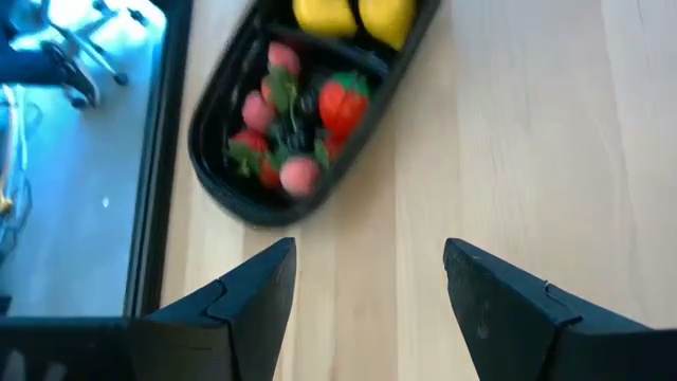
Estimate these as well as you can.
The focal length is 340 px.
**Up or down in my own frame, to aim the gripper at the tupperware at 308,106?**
Up.

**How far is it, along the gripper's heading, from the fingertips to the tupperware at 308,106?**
0.192 metres.

